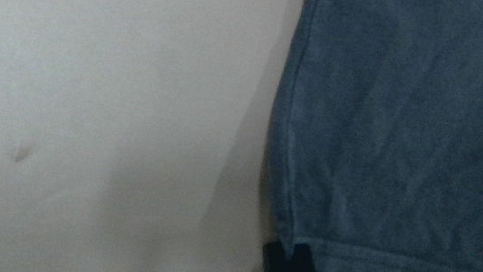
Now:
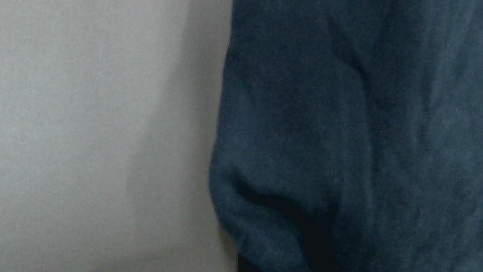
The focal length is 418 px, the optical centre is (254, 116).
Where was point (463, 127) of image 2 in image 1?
out of view
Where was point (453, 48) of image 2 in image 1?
out of view
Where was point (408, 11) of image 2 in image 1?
out of view
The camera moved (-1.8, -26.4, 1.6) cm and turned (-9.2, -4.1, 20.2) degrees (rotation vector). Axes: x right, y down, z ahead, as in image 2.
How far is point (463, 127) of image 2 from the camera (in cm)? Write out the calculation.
In image 1: out of view, so can't triangulate
Estimated depth ≈ 18.0 cm
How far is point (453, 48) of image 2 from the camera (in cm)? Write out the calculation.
In image 1: out of view, so can't triangulate
Estimated depth ≈ 17.5 cm
